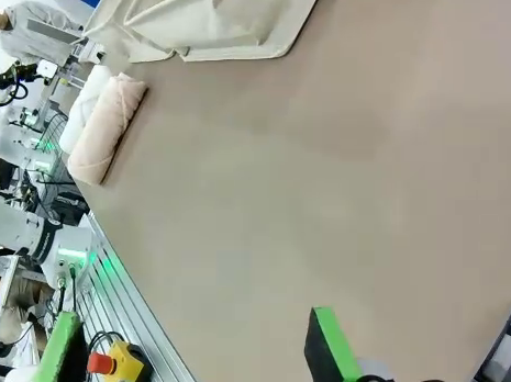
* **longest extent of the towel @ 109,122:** 22cm
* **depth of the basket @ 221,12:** 36cm
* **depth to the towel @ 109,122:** 70cm
